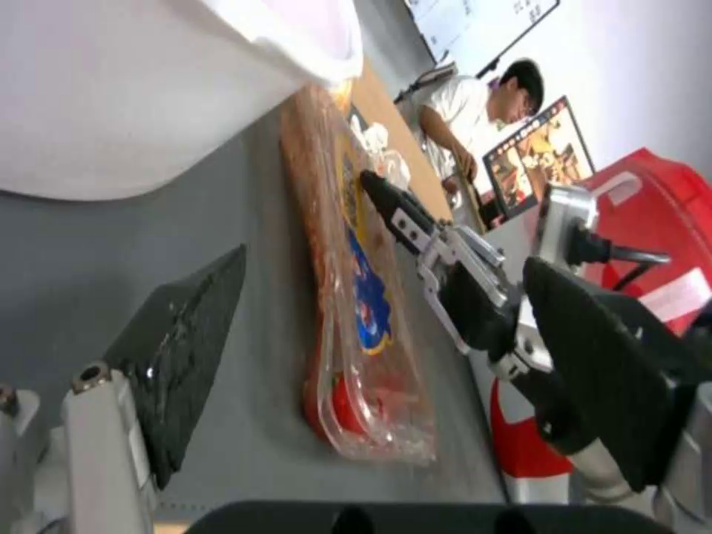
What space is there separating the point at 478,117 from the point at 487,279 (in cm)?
209.7

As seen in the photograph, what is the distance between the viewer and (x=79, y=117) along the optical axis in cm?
10.0

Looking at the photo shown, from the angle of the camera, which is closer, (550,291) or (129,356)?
(129,356)

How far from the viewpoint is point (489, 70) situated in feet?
10.23

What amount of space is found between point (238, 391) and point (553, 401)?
18.1cm

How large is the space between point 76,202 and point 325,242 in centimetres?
11.5

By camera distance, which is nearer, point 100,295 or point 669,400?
point 669,400

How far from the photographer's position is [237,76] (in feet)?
0.33

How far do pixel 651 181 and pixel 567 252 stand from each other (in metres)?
0.21

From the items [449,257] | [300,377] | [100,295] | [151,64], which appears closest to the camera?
[151,64]

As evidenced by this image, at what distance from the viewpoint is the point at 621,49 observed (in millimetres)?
2938

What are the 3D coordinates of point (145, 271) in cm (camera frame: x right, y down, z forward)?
(-8.4, 0.1, 14.4)

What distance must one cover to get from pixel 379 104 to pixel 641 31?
3410 millimetres

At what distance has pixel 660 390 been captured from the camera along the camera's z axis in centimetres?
7.4

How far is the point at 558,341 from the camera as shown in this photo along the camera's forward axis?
0.11 meters

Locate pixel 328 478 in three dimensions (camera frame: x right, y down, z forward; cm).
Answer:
(-1.3, 8.0, 18.4)

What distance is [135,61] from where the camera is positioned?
89 mm

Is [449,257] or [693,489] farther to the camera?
[449,257]

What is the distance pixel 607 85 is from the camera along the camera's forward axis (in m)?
3.03

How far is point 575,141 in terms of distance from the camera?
145.0 cm

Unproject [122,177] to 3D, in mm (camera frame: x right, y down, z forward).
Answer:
(-83, -25, 129)

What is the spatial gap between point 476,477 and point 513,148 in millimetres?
1354

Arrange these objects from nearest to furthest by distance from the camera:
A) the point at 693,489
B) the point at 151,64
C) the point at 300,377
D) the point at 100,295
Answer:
the point at 693,489 < the point at 151,64 < the point at 100,295 < the point at 300,377
